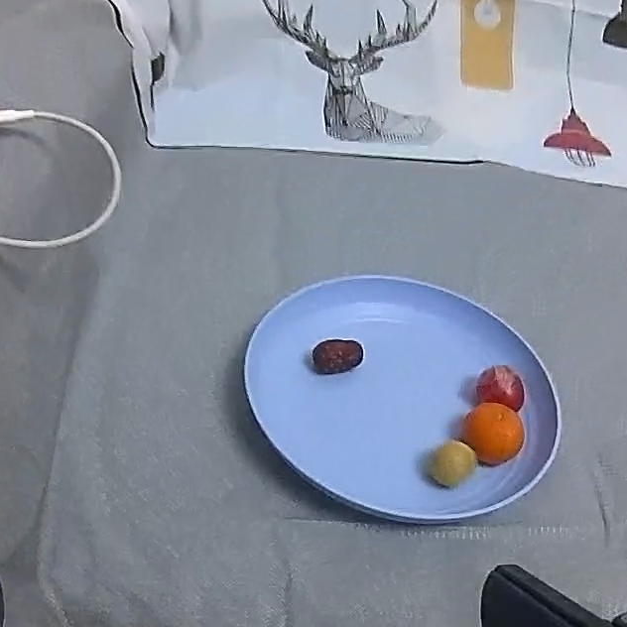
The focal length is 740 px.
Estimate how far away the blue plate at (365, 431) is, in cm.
45.4
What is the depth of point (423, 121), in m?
0.699
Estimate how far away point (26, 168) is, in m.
0.379
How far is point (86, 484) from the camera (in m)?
0.406
